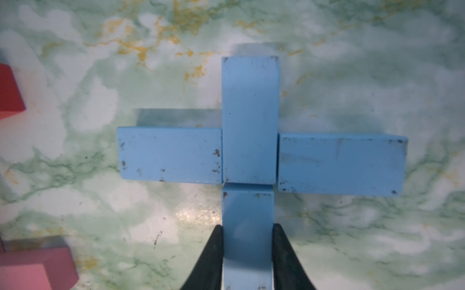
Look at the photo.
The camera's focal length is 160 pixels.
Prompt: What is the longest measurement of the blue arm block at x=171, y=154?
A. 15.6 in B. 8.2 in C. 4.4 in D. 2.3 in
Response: D

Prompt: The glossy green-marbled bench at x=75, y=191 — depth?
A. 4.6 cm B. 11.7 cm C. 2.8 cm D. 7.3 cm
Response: B

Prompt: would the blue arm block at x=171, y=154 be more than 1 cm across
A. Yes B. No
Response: A

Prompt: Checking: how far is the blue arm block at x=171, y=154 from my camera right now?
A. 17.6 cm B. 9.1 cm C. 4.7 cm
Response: B

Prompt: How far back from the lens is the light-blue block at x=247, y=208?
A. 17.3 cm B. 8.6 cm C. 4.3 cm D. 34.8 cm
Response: B

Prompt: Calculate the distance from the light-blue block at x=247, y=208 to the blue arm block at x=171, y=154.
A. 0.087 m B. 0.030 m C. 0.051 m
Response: C

